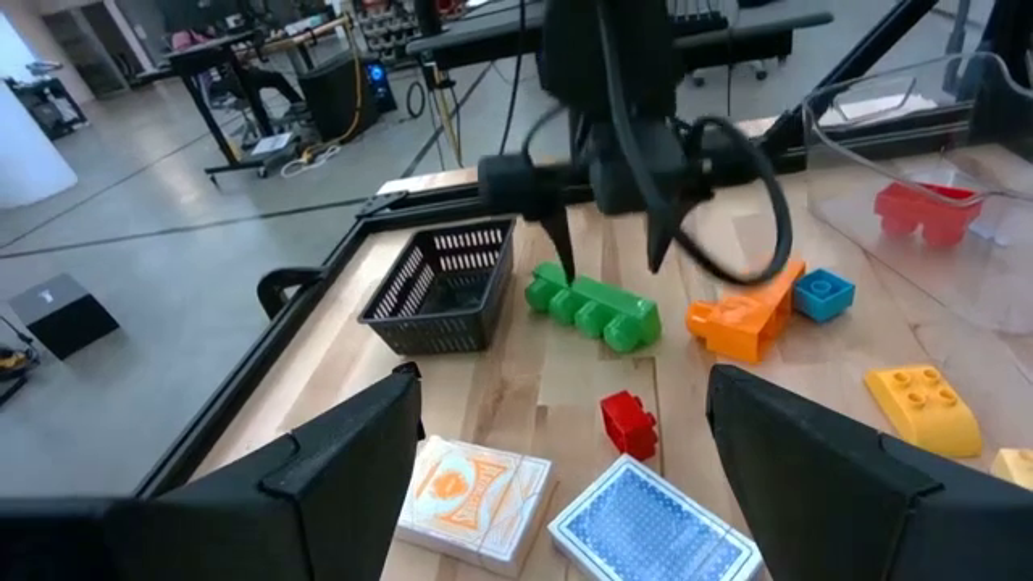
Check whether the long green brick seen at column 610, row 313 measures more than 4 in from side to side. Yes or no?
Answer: No
